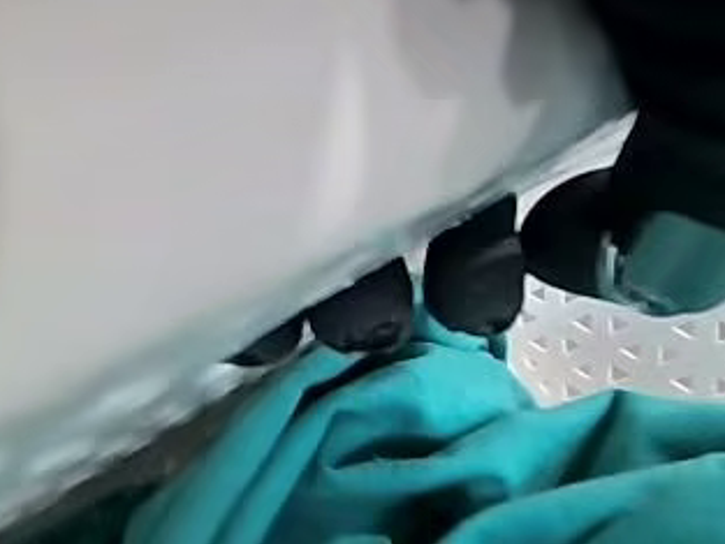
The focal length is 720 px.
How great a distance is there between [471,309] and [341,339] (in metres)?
0.02

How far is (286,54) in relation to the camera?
60 millimetres

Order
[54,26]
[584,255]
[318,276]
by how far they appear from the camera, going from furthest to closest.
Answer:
[584,255]
[318,276]
[54,26]

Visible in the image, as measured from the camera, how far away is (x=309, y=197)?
0.212ft

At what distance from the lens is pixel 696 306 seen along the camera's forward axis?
92 mm

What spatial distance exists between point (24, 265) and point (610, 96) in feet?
0.19

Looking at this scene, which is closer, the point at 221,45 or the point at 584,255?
the point at 221,45

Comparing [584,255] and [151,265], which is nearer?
[151,265]

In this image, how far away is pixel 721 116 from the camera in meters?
0.07

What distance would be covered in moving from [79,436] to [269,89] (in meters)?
0.04

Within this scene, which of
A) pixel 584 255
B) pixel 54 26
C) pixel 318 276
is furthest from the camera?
pixel 584 255

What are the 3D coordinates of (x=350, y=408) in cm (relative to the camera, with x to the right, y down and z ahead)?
(-0.2, 2.3, 12.3)

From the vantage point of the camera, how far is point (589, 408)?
0.417 feet

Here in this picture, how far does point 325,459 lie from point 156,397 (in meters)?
0.04

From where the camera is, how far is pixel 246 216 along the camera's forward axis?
61 millimetres

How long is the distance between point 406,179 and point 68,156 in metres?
0.03

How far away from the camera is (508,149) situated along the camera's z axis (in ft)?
0.26

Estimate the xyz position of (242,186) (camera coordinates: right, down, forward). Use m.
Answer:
(-0.010, -0.007, 0.060)

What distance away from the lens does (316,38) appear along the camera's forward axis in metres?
0.06

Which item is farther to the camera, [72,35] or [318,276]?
[318,276]

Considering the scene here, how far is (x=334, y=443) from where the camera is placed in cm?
12.2

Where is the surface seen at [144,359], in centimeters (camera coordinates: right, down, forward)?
(-1.9, 0.8, 6.3)
